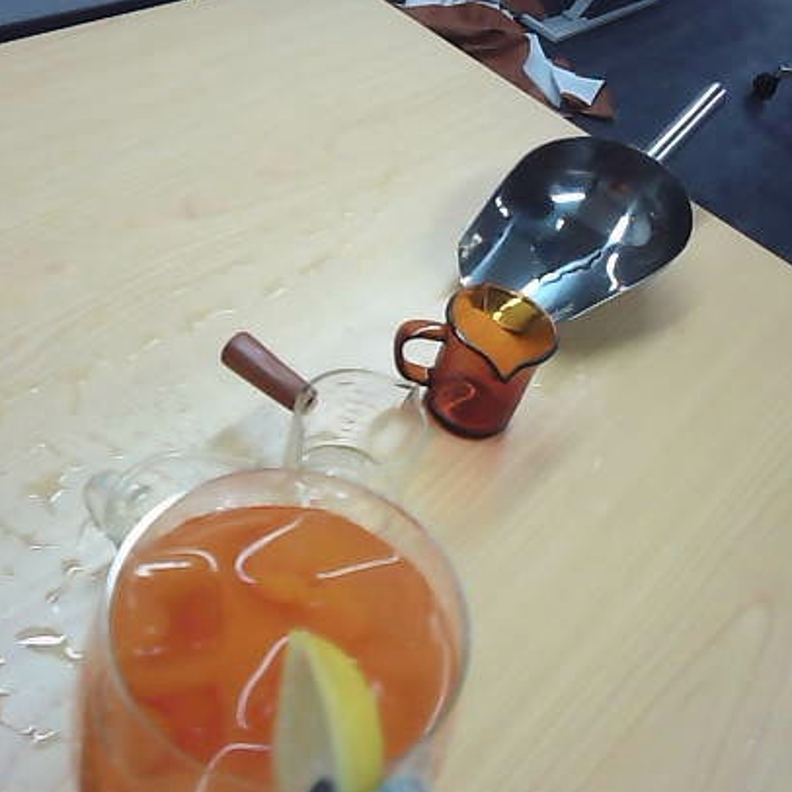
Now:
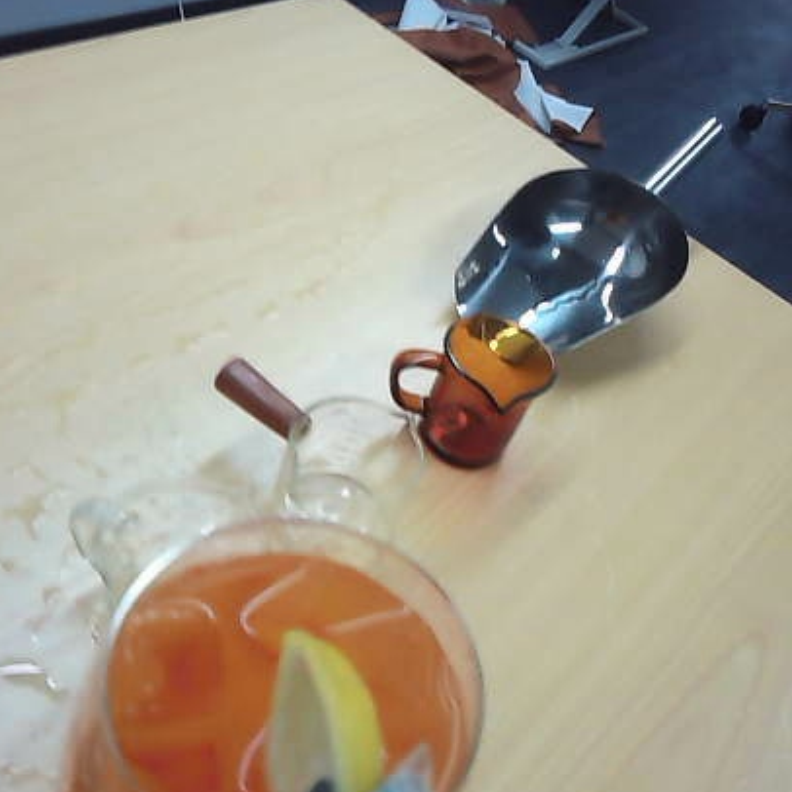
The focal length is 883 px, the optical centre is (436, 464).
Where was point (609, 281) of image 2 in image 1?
[613, 250]
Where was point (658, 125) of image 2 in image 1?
[670, 97]
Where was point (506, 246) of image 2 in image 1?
[509, 217]
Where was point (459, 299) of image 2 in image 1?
[462, 270]
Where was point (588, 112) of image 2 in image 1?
[598, 84]
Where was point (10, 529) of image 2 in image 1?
[28, 504]
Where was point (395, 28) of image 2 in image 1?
[400, 4]
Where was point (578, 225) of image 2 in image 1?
[581, 194]
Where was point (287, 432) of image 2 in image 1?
[293, 403]
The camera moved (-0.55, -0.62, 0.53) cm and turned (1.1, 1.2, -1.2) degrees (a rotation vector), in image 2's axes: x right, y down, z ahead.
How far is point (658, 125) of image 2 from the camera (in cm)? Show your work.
In image 1: (670, 97)
Lens distortion: small
Without the rotation = (670, 97) rotated by (-1.1, -1.2, 1.2) degrees = (656, 123)
Parallax in x = 656 − 658 = -2 px, too small to triangulate
Estimated depth ≈ 264.5 cm
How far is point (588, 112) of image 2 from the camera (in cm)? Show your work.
In image 1: (598, 84)
Lens distortion: small
Without the rotation = (598, 84) rotated by (-1.1, -1.2, 1.2) degrees = (585, 109)
Parallax in x = 585 − 588 = -3 px, too small to triangulate
Estimated depth ≈ 243.0 cm
